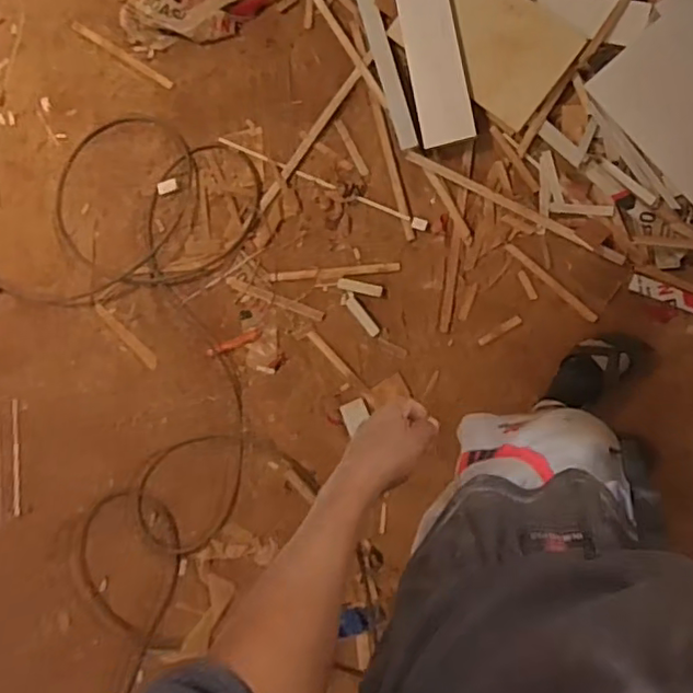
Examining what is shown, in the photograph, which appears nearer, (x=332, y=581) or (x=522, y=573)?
(x=522, y=573)

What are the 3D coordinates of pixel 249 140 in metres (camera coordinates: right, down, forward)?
(-0.195, -0.448, 1.399)

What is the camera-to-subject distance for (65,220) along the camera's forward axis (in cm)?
154.3

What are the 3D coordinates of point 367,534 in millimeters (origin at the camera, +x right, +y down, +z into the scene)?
(59, 352, 1325)

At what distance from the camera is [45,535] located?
1.521m

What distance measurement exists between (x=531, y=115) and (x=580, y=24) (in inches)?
7.79

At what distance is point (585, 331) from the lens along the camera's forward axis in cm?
118.6

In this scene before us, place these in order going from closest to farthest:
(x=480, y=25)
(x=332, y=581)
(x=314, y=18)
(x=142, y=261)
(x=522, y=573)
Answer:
(x=522, y=573) → (x=332, y=581) → (x=480, y=25) → (x=314, y=18) → (x=142, y=261)

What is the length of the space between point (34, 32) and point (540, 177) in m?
1.221

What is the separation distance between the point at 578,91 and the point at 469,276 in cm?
42.3

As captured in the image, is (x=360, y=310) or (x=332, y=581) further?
(x=360, y=310)

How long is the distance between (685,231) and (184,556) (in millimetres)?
1170

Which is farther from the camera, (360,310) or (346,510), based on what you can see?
(360,310)

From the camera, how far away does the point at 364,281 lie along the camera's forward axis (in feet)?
4.340

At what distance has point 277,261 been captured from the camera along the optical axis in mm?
1383

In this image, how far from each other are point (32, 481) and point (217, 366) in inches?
17.85

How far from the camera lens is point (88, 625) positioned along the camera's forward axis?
60.17 inches

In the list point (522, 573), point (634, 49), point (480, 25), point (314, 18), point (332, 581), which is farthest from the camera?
point (314, 18)

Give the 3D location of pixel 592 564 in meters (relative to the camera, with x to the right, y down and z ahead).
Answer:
(0.146, 0.125, 0.374)

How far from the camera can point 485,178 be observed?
48.11 inches

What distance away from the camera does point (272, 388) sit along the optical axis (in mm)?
1391

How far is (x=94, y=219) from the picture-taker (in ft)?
5.024

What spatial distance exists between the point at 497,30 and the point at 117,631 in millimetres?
1434
